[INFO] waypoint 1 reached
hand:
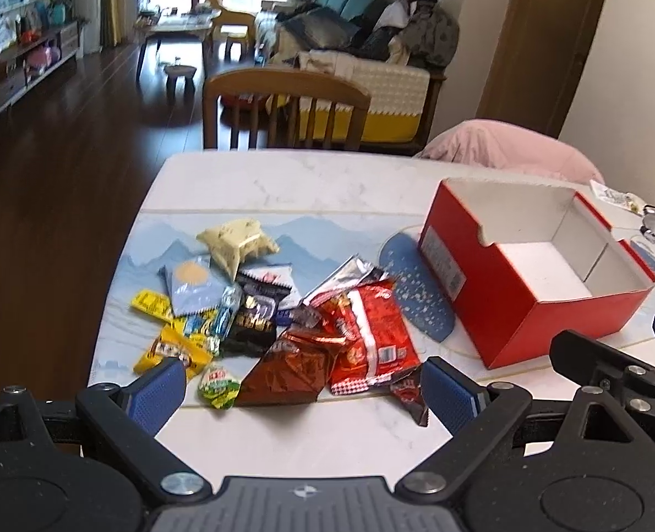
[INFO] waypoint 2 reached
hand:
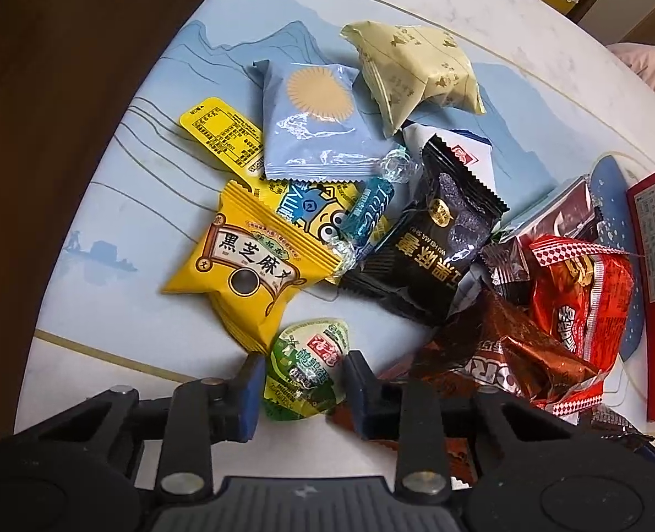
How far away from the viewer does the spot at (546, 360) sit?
14.9 cm
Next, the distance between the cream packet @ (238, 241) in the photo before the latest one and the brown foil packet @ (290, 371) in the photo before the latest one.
17.5 cm
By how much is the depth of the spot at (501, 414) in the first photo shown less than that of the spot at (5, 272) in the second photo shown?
66.6 cm
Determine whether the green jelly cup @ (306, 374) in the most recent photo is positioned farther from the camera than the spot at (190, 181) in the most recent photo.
no
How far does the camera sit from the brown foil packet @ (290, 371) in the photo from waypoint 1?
31.9 cm
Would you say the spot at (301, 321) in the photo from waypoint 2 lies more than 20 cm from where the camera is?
no
